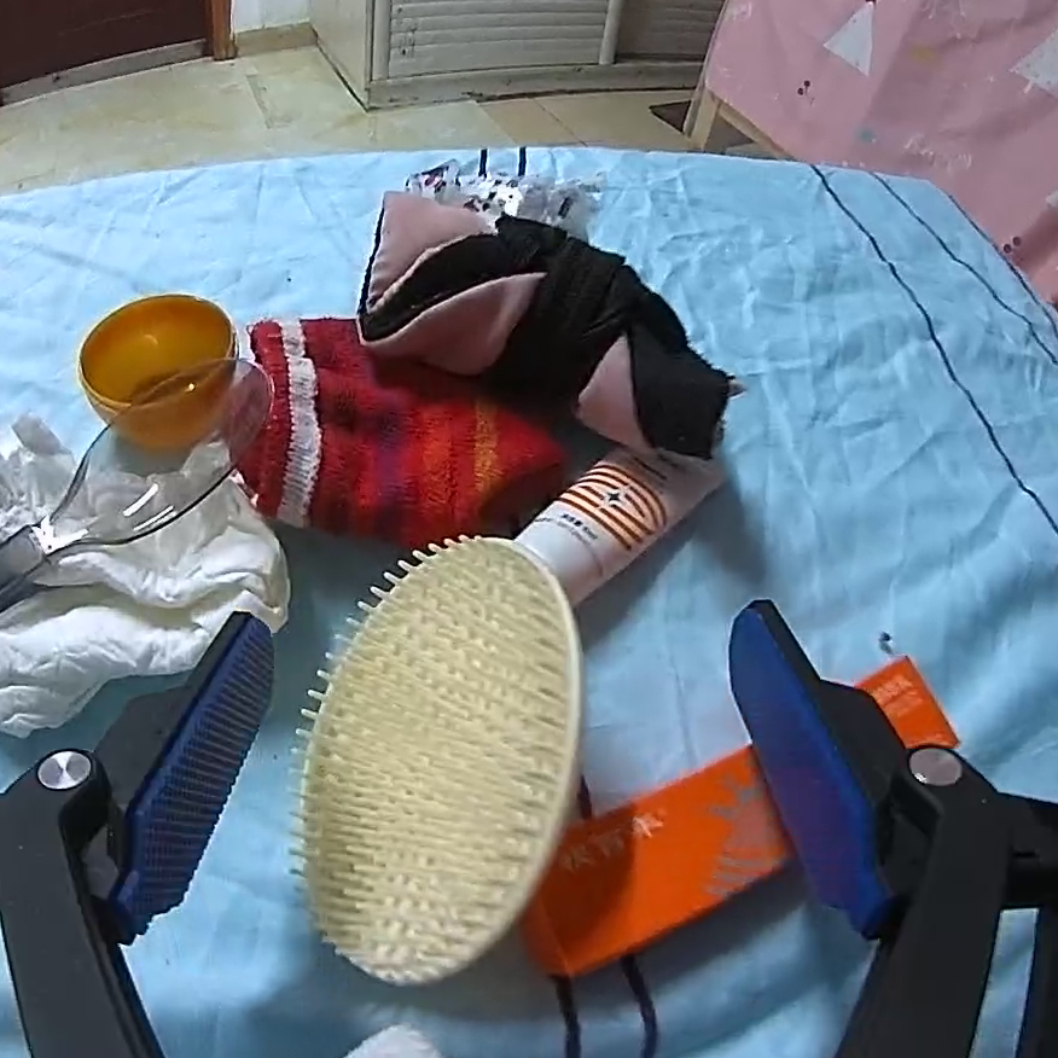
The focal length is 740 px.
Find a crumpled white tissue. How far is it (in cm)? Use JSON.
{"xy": [106, 588], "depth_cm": 13.0}
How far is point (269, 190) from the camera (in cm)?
25.4
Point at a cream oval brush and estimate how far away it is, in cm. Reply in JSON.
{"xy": [445, 757], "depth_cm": 10.5}
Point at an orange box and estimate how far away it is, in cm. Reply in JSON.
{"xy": [686, 842], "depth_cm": 10.5}
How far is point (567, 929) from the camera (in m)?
0.095
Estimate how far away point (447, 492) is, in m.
0.155
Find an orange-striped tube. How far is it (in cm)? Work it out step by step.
Position in the image: (614, 516)
Edge pixels: (587, 471), (652, 547)
Apparent size = √((652 - 587)² + (547 - 471)²) = 100 px
Physical size ≈ 2.3 cm
Distance from the camera = focal length · physical size / apparent size = 740 · 2.3 / 100 = 17.0 cm
